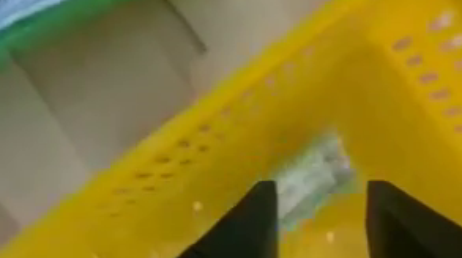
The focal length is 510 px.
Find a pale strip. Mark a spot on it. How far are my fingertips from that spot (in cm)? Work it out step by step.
Where the fingertips would meet: at (334, 212), depth ≈ 10.9 cm
Pale strip: at (312, 181), depth ≈ 17.1 cm
Ahead = object depth - fingertip depth = 17.1 - 10.9 = 6.2 cm
Right of the fingertips ≈ -0.1 cm
Down from the fingertips ≈ 0.0 cm
Total distance = √(ahead² + right² + down²) = √(6.2² + (-0.1)² + 0.0²) = 6.2 cm
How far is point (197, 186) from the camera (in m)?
0.18
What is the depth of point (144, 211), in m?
0.18
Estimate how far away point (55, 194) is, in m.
0.18
